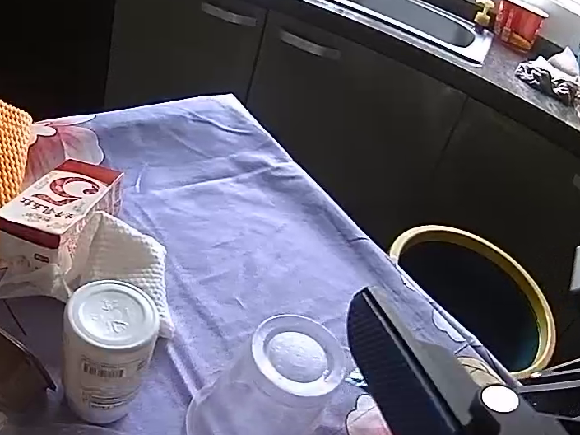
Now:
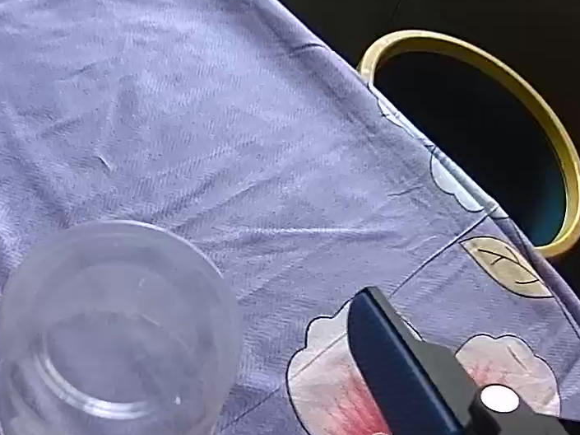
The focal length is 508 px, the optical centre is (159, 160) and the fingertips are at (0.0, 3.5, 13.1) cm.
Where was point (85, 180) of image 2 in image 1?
[229, 311]
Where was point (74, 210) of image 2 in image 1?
[224, 327]
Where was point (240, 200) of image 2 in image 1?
[318, 329]
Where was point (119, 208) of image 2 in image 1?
[250, 329]
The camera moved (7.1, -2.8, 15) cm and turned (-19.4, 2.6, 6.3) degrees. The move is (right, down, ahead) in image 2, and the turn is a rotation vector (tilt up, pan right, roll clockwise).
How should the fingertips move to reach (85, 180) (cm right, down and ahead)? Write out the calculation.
Same point in image 1: (229, 311)
Lens distortion: small
With the camera's turn undone = (229, 311) rotated by (19.4, -2.6, -6.3) degrees = (209, 128)
Shift in x = 209 - 85 = 124 px
Pixels from centre = 209 - 159 = 50 px
Depth = (focal length * move right - pixels from centre * move ahead) / shift = (508 * 7.1 - 50 * 15) / 124 = (3606.8 - 750) / 124 = 2856.8 / 124 = 23.0 cm
Right of the camera = (x - centre x) * depth / focal length = (85 - 159) * 23.0 / 508 = -3.4 cm
Down from the camera = (y - centre y) * depth / focal length = (180 - 160) * 23.0 / 508 = 0.9 cm
Offset = (right, down, depth) - fingertips = (-3.4, 0.9, 23.0) - (0.0, 3.5, 13.1) = (-3.4, -2.6, 9.9) cm
Would closing now pinch that exact spot? no
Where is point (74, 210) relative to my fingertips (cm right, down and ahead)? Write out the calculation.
Same point in image 1: (224, 327)
Lens distortion: small
With the camera's turn undone = (224, 327) rotated by (19.4, -2.6, -6.3) degrees = (206, 143)
Shift in x = 206 - 74 = 132 px
Pixels from centre = 206 - 159 = 47 px
Depth = (focal length * move right - pixels from centre * move ahead) / shift = (508 * 7.1 - 47 * 15) / 132 = (3606.8 - 705) / 132 = 2901.8 / 132 = 22.0 cm
Right of the camera = (x - centre x) * depth / focal length = (74 - 159) * 22.0 / 508 = -3.7 cm
Down from the camera = (y - centre y) * depth / focal length = (210 - 160) * 22.0 / 508 = 2.2 cm
Offset = (right, down, depth) - fingertips = (-3.7, 2.2, 22.0) - (0.0, 3.5, 13.1) = (-3.7, -1.3, 8.9) cm
Would closing now pinch that exact spot? no
